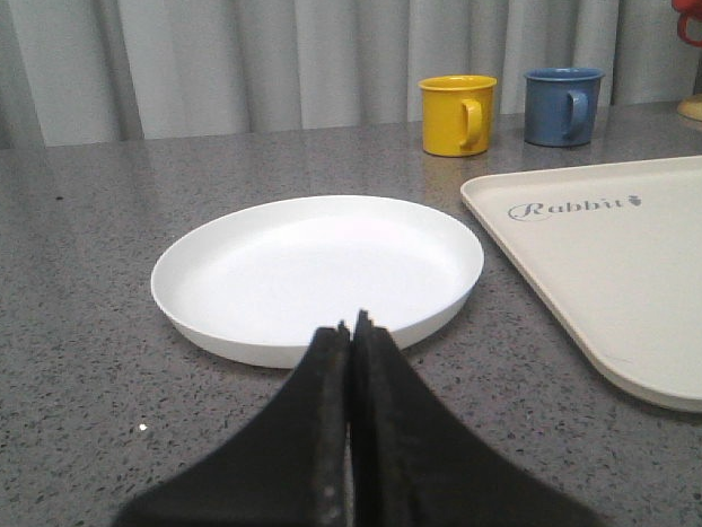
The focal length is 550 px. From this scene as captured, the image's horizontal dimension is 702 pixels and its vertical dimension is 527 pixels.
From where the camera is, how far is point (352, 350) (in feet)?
0.399

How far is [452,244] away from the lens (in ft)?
1.129

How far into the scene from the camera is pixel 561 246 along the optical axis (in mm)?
349

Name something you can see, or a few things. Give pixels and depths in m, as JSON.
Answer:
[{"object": "round white plate", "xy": [318, 266], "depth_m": 0.349}]

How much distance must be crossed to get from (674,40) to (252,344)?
719 mm

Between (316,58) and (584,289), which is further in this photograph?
(316,58)

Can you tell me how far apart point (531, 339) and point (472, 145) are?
320 mm

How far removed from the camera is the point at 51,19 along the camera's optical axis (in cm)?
62.6

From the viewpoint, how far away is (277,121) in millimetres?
721

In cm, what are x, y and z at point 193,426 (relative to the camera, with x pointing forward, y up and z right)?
(22.6, -6.5, -6.3)

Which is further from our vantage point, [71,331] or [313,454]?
[71,331]

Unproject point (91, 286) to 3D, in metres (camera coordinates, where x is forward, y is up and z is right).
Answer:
(0.345, -0.014, -0.159)

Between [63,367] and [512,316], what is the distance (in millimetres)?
220

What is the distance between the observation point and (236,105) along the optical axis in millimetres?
694

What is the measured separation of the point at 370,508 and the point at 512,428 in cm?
14.6

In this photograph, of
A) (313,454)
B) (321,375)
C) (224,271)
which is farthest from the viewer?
(224,271)

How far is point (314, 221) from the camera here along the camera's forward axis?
0.401 m

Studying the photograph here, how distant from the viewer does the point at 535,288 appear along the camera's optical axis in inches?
11.60
